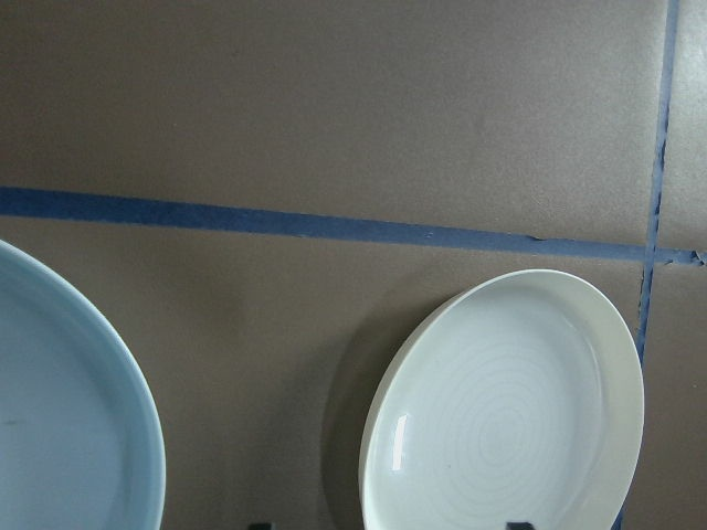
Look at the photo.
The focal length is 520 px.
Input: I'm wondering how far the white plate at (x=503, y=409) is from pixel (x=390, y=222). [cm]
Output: About 11.6 centimetres.
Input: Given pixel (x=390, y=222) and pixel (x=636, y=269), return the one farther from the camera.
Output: Pixel (x=636, y=269).
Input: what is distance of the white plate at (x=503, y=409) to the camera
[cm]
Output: About 26.7 centimetres.
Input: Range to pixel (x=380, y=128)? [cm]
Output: About 22.6 centimetres.
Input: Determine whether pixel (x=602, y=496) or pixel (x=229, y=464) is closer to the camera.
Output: Pixel (x=229, y=464).
